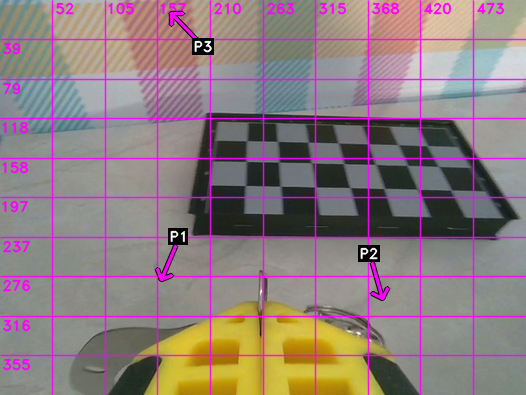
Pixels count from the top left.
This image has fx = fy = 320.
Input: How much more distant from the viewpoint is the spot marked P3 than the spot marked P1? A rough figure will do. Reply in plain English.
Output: The gap is 8 cm.
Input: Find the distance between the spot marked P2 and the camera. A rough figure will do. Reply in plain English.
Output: It's about 32 cm away.
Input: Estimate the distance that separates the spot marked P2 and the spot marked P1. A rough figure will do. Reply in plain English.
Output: About 23 cm.
